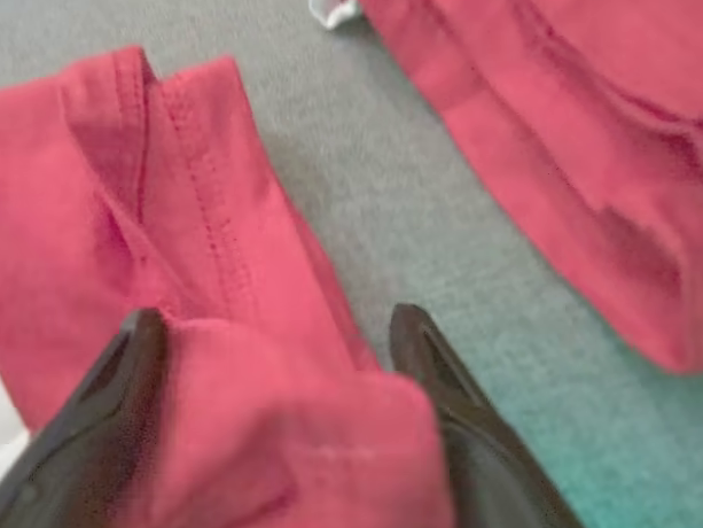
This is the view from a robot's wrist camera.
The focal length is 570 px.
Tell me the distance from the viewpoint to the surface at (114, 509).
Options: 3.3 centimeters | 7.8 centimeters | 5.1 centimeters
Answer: 7.8 centimeters
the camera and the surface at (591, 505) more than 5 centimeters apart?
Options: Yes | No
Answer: Yes
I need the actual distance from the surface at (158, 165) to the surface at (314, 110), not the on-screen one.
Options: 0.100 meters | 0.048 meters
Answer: 0.048 meters
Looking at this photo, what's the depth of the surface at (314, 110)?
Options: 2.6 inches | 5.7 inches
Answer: 5.7 inches
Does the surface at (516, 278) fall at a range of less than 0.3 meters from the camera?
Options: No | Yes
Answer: Yes
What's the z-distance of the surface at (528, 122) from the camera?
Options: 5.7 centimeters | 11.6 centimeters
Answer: 11.6 centimeters
